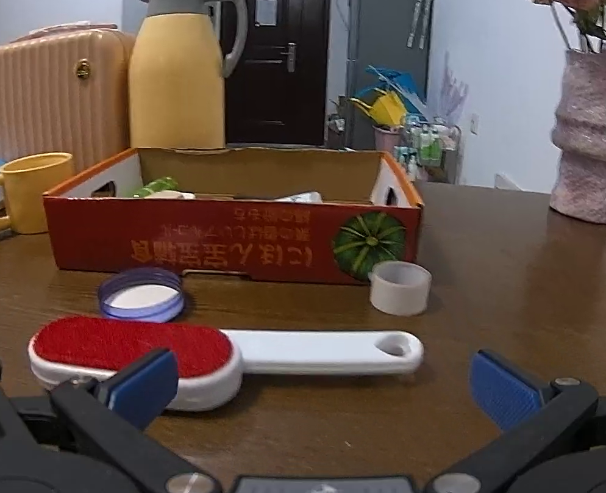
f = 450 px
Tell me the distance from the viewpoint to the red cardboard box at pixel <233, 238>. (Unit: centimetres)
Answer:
35.9 centimetres
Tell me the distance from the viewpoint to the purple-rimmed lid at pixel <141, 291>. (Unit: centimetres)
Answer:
34.6 centimetres
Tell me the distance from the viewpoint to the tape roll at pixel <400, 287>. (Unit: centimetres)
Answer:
32.3 centimetres
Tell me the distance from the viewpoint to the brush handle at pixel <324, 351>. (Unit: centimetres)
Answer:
25.2 centimetres
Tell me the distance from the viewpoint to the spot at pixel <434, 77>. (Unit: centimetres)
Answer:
262.3 centimetres
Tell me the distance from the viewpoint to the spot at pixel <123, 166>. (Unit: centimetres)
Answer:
52.1 centimetres
